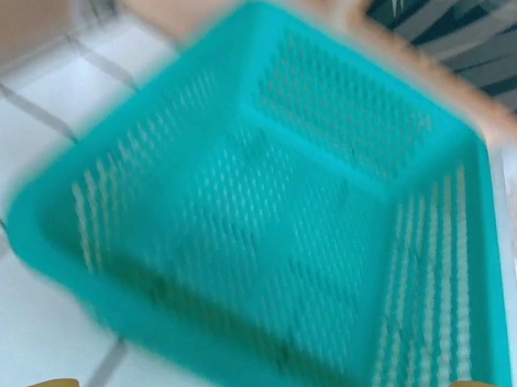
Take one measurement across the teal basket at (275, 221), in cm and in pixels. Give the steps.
Real size ≈ 25.5 cm
Opposite edges: (104, 120), (505, 334)
Apparent size = √((505 - 104)² + (334 - 120)²) = 455 px
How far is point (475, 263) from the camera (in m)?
0.299
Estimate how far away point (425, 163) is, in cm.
43.6
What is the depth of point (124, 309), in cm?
17.1
